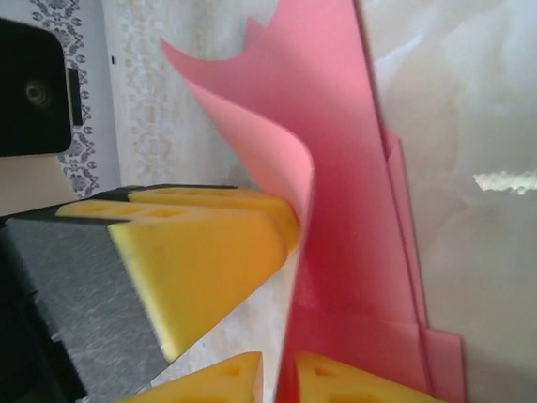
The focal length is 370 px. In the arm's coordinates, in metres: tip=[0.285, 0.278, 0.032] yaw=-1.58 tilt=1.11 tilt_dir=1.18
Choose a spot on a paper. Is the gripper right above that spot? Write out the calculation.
Paper: pixel (290, 103)
Where the gripper would land: (343, 352)
Gap right in the picture ≈ -0.023 m
Gap up in the picture ≈ 0.071 m
Picture right, in the arm's axes = (cos(yaw), sin(yaw)) = (cos(-1.58), sin(-1.58)) = (-0.009, -1.000)
Picture up, in the arm's axes = (-sin(yaw), cos(yaw)) = (1.000, -0.009)
Move = gap right × picture right + gap up × picture up = -0.023 × (-0.009, -1.000) + 0.071 × (1.000, -0.009) = (0.071, 0.022) m
New position = tip + move = (0.285, 0.278) + (0.071, 0.022) = (0.356, 0.300) m
Distance to move = √(0.071² + 0.022²) = 0.074 m
Lined up (within 0.02 m)? 0.074 ≥ 0.02, so no
